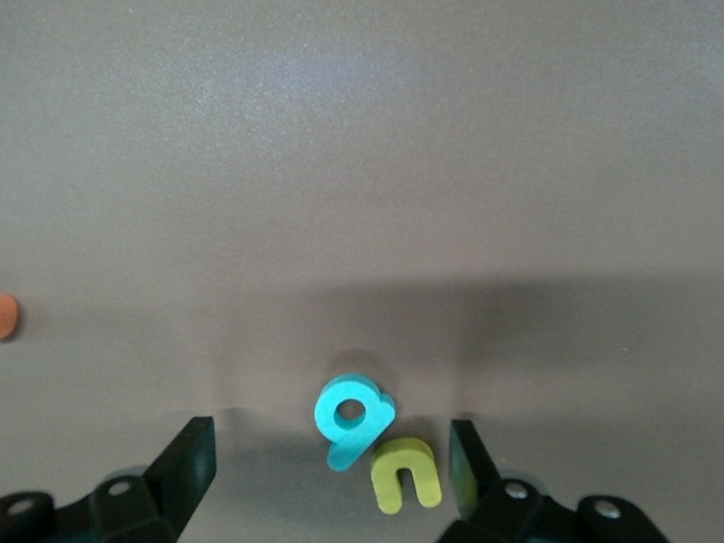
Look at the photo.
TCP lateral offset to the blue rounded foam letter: 0.7 cm to the right.
